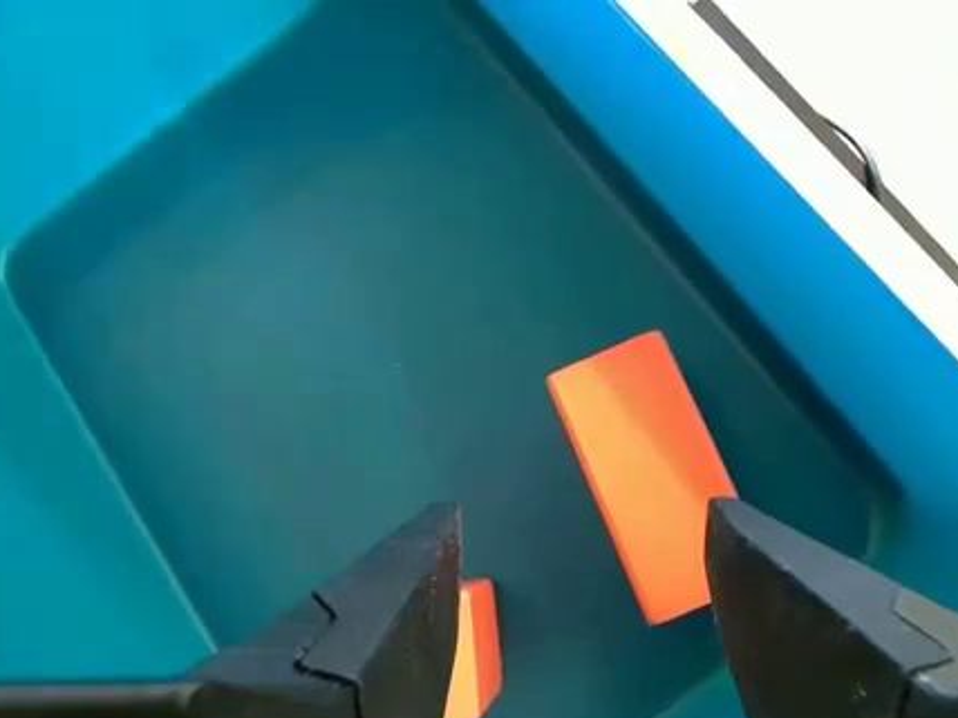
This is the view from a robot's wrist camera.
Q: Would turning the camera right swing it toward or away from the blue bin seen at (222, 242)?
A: away from
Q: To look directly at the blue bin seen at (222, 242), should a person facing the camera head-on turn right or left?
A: right
